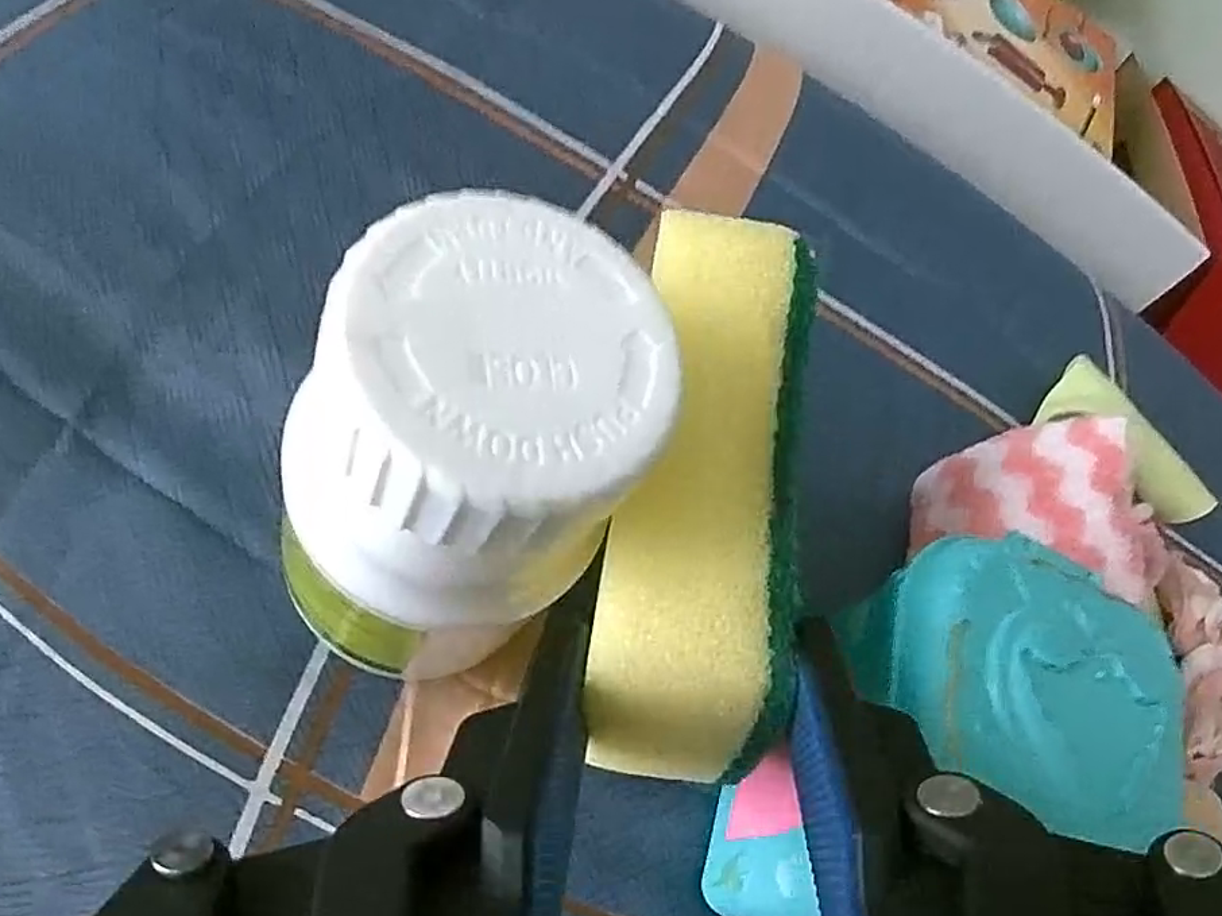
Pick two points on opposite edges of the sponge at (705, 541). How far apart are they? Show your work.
True size ≈ 9.5 cm
Edges: (677, 782), (744, 219)
Size in the image = √((744 − 677)² + (782 − 219)²) = 567 px
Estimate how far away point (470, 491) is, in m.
0.095
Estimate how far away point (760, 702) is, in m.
0.110
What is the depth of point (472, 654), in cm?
15.7
